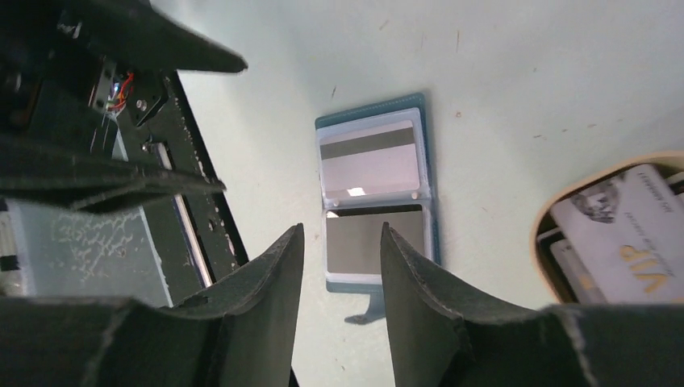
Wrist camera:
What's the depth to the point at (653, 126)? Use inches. 8 inches
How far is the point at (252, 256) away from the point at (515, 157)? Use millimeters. 262 millimeters
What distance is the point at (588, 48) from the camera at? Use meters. 0.23 meters
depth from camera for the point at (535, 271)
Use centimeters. 24 centimeters
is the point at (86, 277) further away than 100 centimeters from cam No
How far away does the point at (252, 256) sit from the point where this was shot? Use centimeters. 36 centimeters
